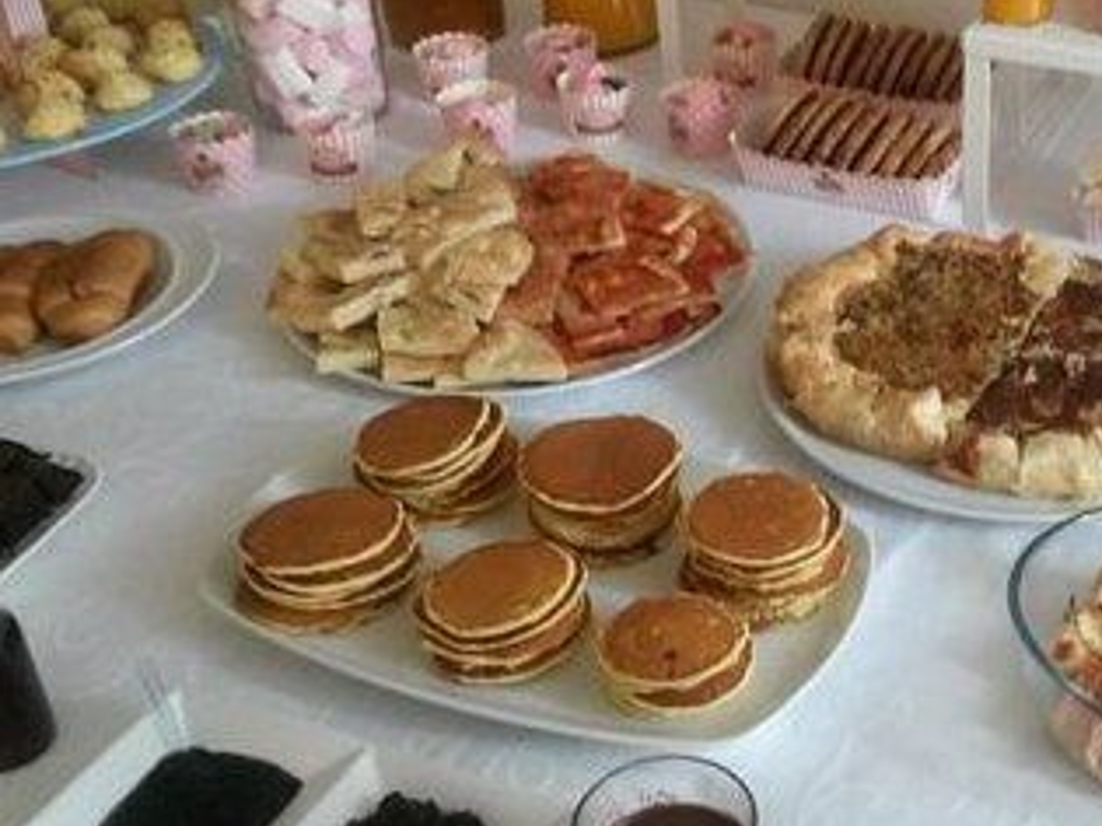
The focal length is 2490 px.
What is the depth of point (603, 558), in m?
1.445
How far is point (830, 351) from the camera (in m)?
1.570
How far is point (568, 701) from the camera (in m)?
1.351
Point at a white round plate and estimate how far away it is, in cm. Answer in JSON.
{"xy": [1012, 502], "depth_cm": 147.5}
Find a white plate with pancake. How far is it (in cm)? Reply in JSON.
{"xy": [578, 673], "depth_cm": 137.2}
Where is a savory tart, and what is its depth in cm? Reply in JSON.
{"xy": [1012, 362], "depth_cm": 156.8}
